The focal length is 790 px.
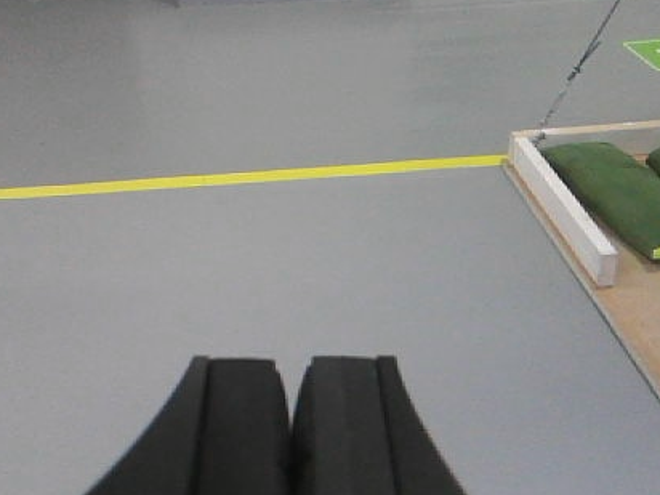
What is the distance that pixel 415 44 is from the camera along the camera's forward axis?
271.2 centimetres

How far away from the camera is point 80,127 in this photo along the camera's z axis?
7.299ft

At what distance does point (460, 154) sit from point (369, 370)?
6.400 feet

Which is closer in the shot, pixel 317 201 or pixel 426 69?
pixel 317 201

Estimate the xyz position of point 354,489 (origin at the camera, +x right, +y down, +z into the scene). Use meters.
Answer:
(0.003, 0.032, 0.107)

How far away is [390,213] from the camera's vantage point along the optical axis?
1817 millimetres

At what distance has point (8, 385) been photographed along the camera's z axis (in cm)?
137.6

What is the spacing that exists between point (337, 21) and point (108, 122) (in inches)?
41.99

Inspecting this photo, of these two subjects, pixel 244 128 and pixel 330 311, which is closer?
pixel 330 311

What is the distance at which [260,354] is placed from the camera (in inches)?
53.72

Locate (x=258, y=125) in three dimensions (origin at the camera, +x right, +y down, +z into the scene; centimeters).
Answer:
(-20.1, -34.3, 221.3)

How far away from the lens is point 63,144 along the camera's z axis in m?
2.139

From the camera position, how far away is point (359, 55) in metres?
2.636

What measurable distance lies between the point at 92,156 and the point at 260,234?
618 mm

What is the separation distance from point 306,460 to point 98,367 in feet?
4.504

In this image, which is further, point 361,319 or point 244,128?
point 244,128

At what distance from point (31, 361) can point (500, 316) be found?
865 millimetres

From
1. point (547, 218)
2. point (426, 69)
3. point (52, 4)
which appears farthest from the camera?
point (52, 4)

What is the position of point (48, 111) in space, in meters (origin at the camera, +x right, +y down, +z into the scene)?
(-0.835, -0.404, 2.314)

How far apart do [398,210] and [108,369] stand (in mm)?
757

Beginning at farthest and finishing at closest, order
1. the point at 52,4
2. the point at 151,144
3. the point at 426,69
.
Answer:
the point at 52,4
the point at 426,69
the point at 151,144

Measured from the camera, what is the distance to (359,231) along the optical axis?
1.761m

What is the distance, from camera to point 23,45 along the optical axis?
2.784 metres
